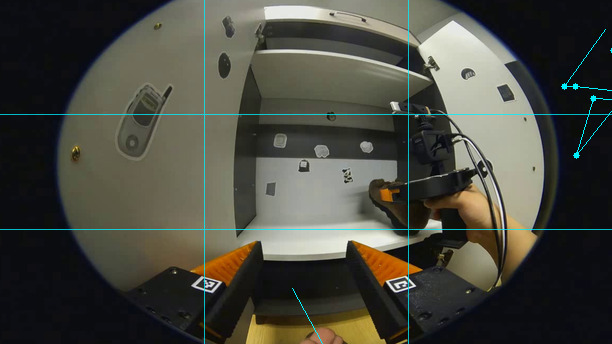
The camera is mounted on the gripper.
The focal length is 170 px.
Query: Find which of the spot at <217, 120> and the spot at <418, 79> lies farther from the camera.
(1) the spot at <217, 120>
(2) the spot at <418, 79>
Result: 2
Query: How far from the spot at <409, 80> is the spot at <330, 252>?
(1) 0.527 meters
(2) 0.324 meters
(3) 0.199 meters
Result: 1
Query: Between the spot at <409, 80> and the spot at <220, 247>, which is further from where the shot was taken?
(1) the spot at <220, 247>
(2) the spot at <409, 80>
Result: 2
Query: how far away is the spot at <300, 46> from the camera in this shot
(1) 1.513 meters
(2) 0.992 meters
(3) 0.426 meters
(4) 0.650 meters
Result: 3
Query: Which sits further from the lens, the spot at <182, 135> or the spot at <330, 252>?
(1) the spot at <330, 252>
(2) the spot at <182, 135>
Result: 1
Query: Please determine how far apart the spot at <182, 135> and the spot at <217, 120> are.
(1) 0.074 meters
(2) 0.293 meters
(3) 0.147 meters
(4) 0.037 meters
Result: 1
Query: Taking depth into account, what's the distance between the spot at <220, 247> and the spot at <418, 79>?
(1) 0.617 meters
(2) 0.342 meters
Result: 1
